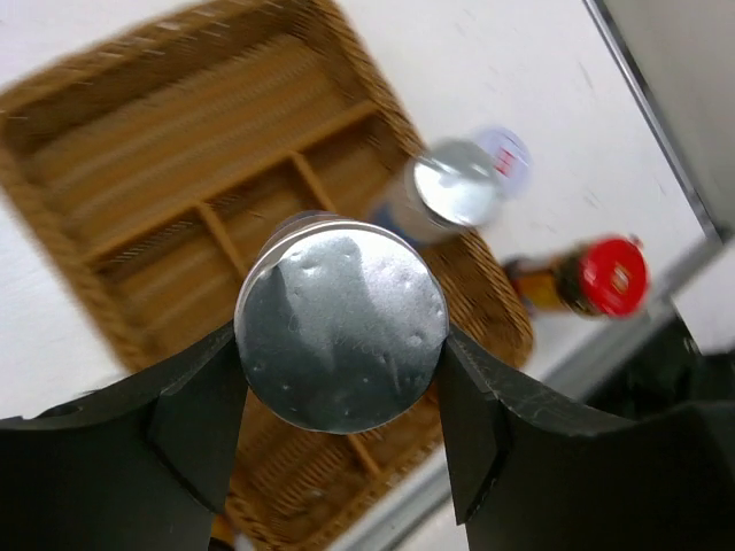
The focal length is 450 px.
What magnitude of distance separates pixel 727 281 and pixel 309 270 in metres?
0.68

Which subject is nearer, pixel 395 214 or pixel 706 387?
pixel 395 214

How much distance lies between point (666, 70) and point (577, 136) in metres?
0.21

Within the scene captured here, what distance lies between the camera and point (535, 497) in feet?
0.21

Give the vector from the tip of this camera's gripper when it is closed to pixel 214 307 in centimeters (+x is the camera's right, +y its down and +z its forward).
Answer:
(-11.6, 0.6, 22.9)

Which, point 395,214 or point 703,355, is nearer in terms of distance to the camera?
point 395,214

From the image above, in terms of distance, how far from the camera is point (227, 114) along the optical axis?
1.303 ft

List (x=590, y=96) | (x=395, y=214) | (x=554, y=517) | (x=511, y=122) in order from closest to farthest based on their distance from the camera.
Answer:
(x=554, y=517)
(x=395, y=214)
(x=511, y=122)
(x=590, y=96)

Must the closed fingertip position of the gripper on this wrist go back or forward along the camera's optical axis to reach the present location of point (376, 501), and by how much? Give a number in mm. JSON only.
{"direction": "forward", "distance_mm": 202}

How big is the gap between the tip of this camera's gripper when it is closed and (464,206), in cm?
17.0

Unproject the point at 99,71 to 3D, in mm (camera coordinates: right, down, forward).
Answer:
(-188, -151, 323)

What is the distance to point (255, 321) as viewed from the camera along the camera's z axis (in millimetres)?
120

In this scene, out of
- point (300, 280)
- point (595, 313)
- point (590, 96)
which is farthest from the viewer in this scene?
point (590, 96)

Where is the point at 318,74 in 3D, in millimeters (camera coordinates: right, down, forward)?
(-38, -195, 425)

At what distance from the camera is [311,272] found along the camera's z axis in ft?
0.39

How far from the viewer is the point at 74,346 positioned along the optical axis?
34.9cm

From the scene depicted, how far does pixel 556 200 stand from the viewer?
0.51 m

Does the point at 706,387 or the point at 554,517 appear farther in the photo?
the point at 706,387

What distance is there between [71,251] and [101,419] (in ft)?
0.94

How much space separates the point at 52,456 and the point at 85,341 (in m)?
0.35

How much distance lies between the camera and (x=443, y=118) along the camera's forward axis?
47.5 cm

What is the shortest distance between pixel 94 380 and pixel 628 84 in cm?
67.7

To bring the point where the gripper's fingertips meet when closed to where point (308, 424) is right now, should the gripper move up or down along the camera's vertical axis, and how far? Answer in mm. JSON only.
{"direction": "down", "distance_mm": 23}

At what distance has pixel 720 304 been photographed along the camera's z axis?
0.57 m

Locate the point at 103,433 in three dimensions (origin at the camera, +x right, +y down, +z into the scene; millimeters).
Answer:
(-36, 22, 64)

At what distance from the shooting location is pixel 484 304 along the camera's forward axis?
0.43 metres

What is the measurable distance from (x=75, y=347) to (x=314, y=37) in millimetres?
333
